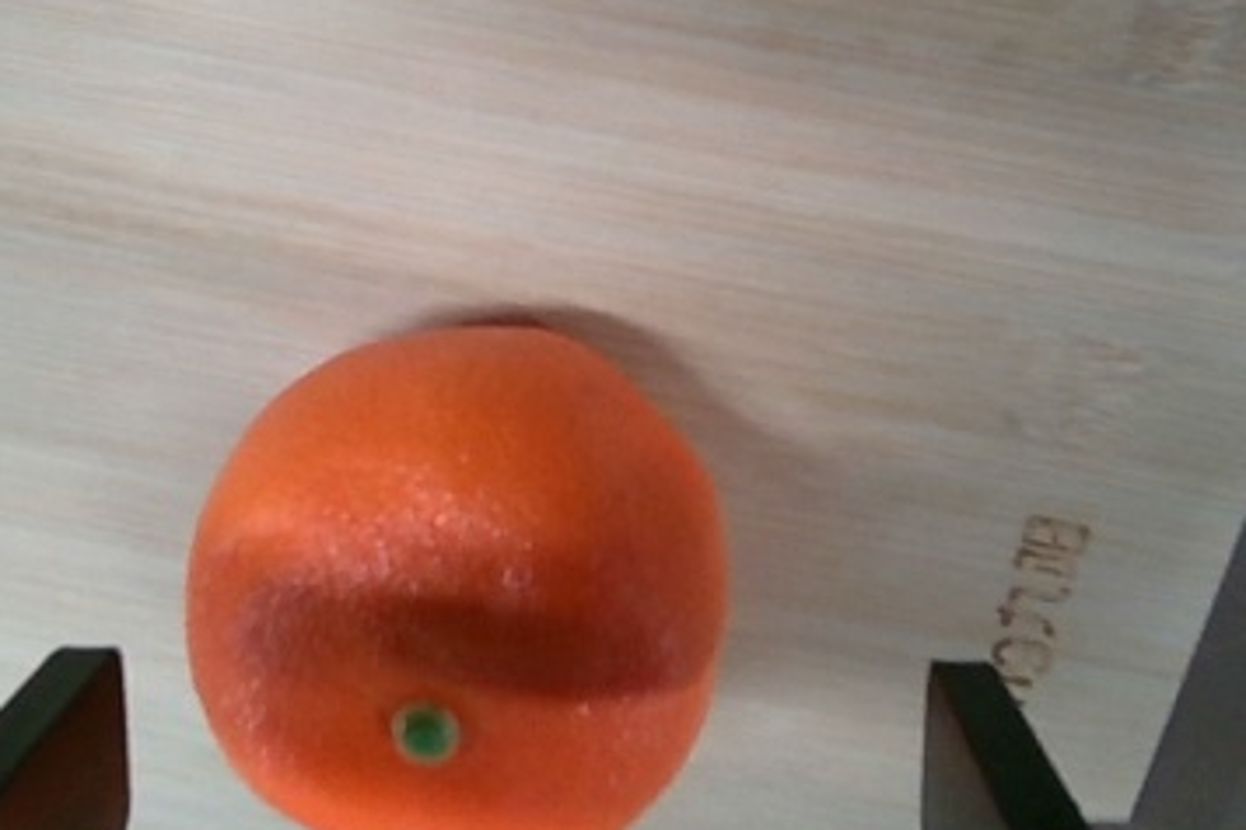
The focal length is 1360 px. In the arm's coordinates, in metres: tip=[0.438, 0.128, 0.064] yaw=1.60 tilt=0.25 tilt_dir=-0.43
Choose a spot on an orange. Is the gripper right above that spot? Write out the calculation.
Orange: at (456, 600)
Spot straight below the gripper: (530, 723)
Error right in the image ~ -0.009 m
Error up in the image ~ 0.016 m
Image right, in the arm's axes = (cos(yaw), sin(yaw)) = (cos(1.60), sin(1.60)) = (-0.029, 1.000)
Image up, in the arm's axes = (-sin(yaw), cos(yaw)) = (-1.000, -0.029)
Move = error right * image right + error up * image up = -0.009 * (-0.029, 1.000) + 0.016 * (-1.000, -0.029) = (-0.016, -0.009) m
Goal = tip + move = (0.438, 0.128) + (-0.016, -0.009) = (0.422, 0.119) m
Length of the move = sqrt((-0.016)**2 + (-0.009)**2) = 0.018 m
Lined up (within 0.02 m)? 0.018 < 0.02, so yes
